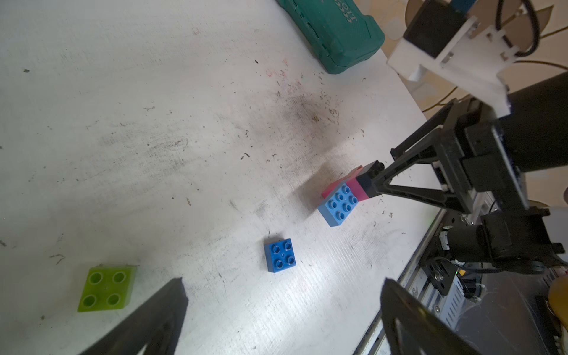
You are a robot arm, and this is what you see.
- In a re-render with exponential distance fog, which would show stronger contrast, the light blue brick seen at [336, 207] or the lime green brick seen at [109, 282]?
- The lime green brick.
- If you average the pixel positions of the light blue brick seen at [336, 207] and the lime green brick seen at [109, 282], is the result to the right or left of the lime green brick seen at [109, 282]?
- Right.
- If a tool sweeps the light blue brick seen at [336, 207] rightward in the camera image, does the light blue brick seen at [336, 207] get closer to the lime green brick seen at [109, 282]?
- No.
